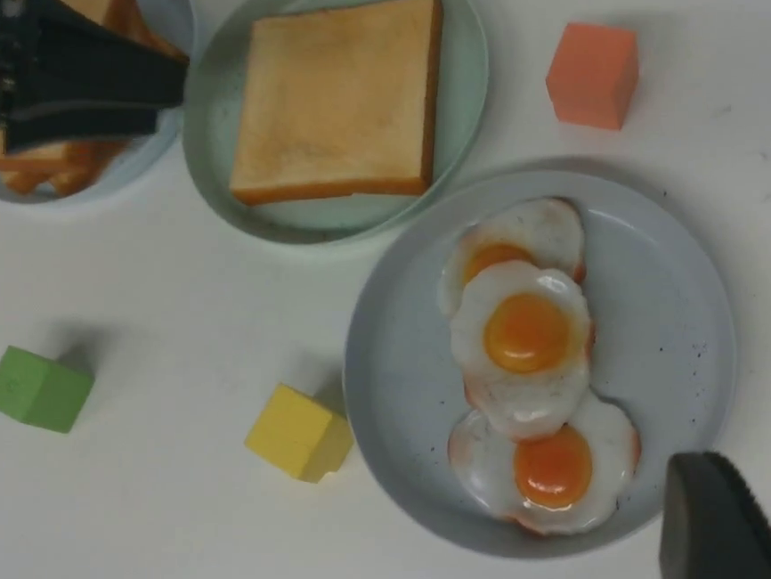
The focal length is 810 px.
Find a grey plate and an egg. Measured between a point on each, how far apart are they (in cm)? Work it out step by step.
Grey plate: at (653, 287), depth ≈ 38.7 cm
Egg: at (547, 483), depth ≈ 36.2 cm
Offset across the image ≈ 10.4 cm
Depth offset = 38.7 - 36.2 = 2.5 cm
Distance = √(offset across the image² + depth offset²) = √(10.4² + 2.5²) = 10.7 cm
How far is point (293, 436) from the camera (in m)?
0.387
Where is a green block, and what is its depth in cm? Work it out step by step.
Location: (36, 389)
Opposite edges: (24, 422), (49, 360)
Span in the image = √((49 - 24)² + (422 - 360)²) = 67 px
Actual span ≈ 3.5 cm
Distance from the camera = focal length × actual span / span in the image = 810 × 3.5 / 67 = 42.3 cm
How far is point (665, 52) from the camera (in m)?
0.424
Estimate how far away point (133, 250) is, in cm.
49.3
